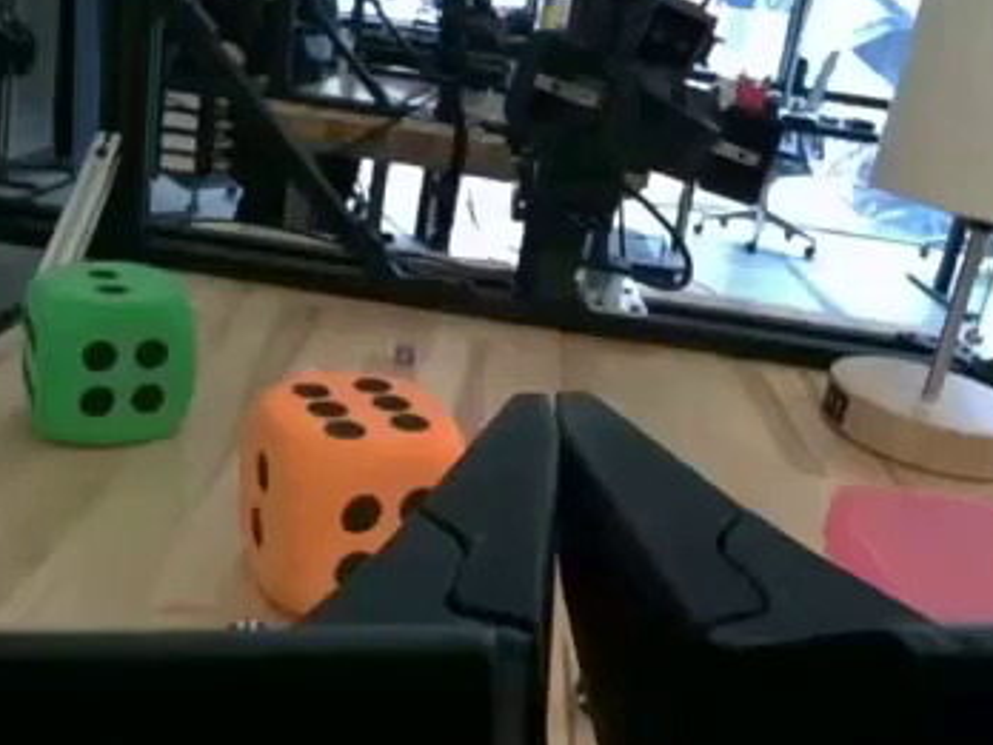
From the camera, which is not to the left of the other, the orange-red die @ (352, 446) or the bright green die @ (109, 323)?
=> the orange-red die
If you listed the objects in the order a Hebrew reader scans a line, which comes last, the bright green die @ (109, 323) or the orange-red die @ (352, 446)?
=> the bright green die
